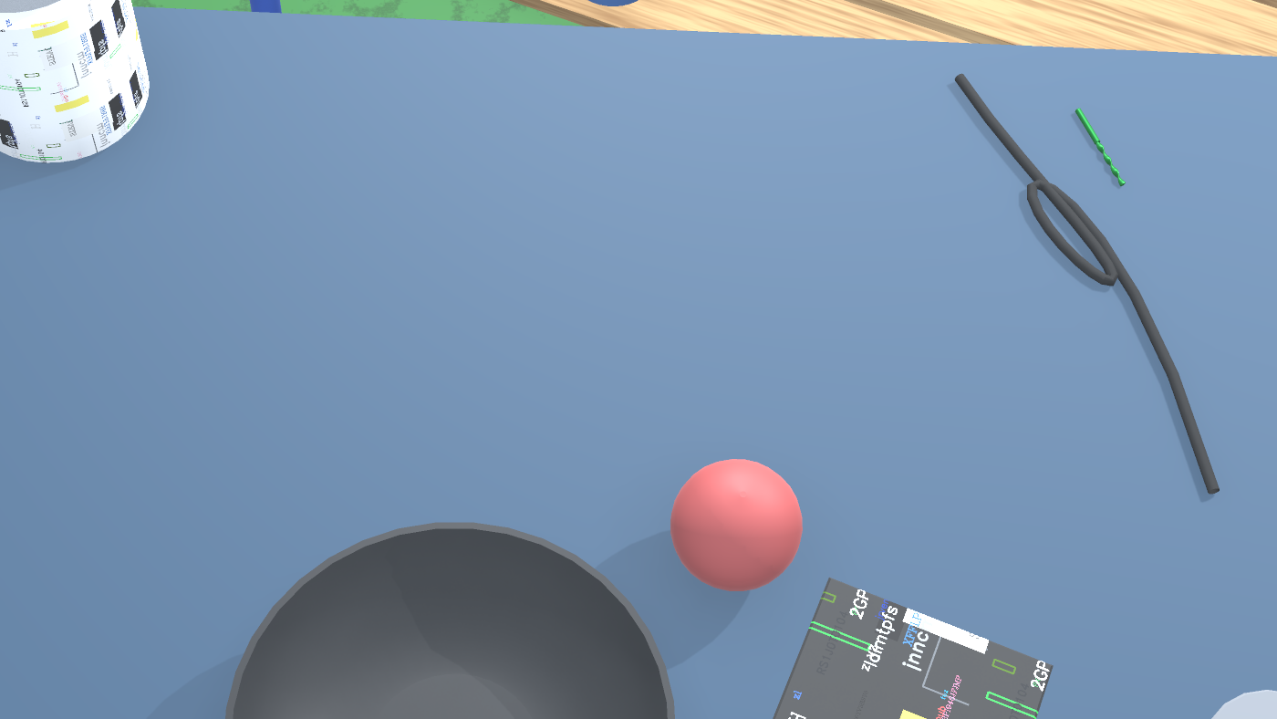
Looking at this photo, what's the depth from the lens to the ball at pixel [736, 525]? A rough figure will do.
Approximately 83 cm.
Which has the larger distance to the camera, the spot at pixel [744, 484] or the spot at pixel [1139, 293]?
The spot at pixel [1139, 293].
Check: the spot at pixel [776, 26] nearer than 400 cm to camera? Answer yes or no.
Yes.
